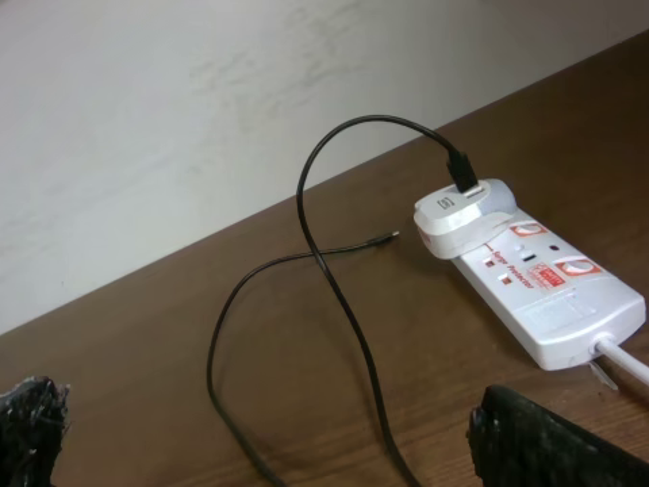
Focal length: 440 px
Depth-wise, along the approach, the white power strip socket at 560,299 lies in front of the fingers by 0.152 m.
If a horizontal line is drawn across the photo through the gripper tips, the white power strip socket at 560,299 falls above it.
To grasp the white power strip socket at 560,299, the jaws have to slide right.
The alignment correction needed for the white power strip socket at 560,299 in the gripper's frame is 0.172 m right and 0.068 m down.
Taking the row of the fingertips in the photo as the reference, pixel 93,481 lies below it.
